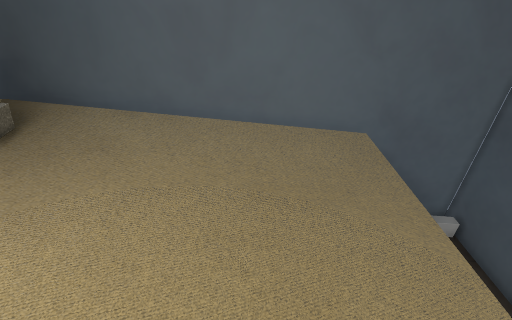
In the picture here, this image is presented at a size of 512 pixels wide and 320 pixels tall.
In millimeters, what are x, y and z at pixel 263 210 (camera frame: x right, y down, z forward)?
(20, 137, 874)

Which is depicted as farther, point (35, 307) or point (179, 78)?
point (179, 78)

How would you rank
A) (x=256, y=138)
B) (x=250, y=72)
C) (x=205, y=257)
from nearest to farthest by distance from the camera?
(x=205, y=257)
(x=256, y=138)
(x=250, y=72)

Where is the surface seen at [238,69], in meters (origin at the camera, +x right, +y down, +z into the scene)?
(-0.074, -0.382, 1.356)

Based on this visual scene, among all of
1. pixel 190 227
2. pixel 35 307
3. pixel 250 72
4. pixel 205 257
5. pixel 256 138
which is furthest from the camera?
pixel 250 72

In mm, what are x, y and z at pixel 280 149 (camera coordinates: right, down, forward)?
(91, -39, 1201)

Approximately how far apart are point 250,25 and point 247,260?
0.94 m

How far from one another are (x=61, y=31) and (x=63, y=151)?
0.56m

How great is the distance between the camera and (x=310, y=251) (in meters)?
0.76

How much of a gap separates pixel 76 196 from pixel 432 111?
1473 millimetres

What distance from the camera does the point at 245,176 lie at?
1011 millimetres

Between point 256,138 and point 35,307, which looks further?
point 256,138

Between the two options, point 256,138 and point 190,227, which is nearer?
point 190,227

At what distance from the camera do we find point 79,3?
1210mm

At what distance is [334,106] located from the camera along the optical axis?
1.46m

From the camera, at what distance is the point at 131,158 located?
1023 millimetres

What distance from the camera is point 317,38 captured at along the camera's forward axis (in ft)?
4.29

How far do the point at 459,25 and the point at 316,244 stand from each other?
113.7 cm

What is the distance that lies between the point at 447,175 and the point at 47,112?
186.7 cm

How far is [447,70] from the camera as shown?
1.39 m

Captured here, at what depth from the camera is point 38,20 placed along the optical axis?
1.23 metres

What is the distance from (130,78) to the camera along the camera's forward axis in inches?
53.43

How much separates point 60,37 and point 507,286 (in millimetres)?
2117
